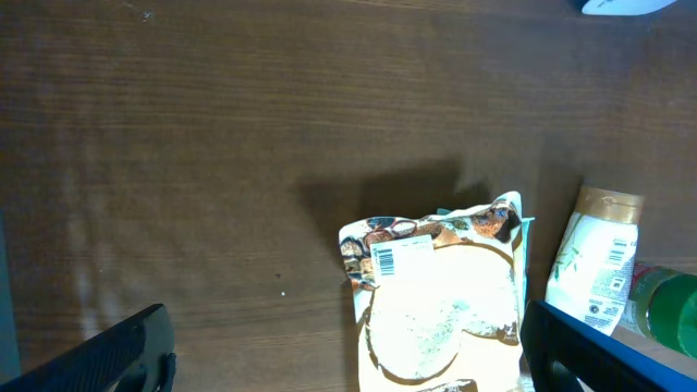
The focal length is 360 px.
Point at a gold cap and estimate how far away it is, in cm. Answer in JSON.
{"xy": [613, 206], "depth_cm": 30.3}
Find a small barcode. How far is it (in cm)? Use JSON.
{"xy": [386, 259], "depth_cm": 28.0}
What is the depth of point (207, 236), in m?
0.288
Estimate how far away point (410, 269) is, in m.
0.283
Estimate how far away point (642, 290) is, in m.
0.315
